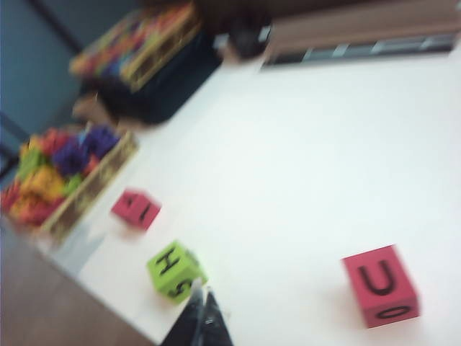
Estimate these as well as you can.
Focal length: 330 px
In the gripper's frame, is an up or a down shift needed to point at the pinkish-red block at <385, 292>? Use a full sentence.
In the gripper's frame, pointing straight at the pinkish-red block at <385, 292> requires the gripper to move down.
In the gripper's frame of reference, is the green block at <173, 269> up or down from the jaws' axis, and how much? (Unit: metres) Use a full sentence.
For the arm to point straight at the green block at <173, 269>, its up/down shift in the gripper's own frame is 0.234 m down.
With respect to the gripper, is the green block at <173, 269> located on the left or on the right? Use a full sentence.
In this image, the green block at <173, 269> sits on the gripper's left.
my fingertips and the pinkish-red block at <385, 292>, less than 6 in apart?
nope
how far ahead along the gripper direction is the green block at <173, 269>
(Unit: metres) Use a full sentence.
The fingertips would draw level with the green block at <173, 269> after a forward move of 0.219 m.
